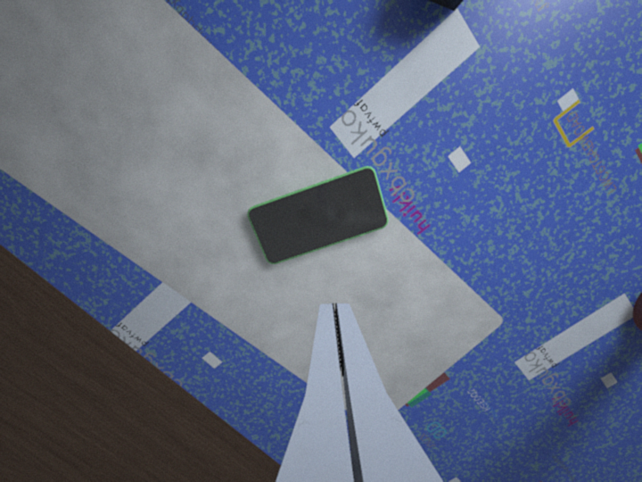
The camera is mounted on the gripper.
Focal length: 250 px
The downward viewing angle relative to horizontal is 74 deg.
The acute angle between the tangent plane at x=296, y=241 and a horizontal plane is 0 deg.
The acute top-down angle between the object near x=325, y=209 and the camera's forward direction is 74 deg.
